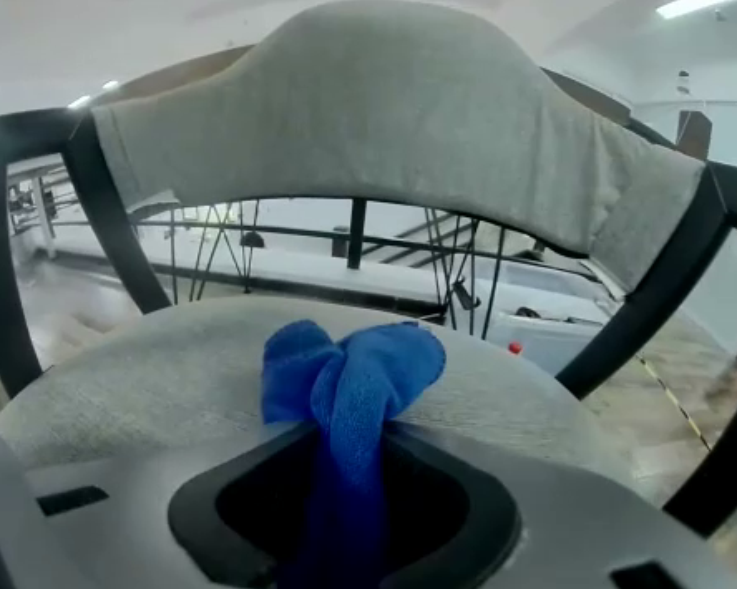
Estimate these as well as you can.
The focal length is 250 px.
**Question:** Taking 22 cm as the threshold, is pixel (304, 389) beyond it from the camera?
**Answer:** nope

**Question:** Where in the image can you see the grey backrest?
**Answer:** (394, 108)

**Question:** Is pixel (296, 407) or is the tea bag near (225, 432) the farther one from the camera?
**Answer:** can't see any tea bag

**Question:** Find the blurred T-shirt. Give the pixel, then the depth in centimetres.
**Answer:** not in view

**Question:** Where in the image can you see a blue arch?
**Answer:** blue arch not visible

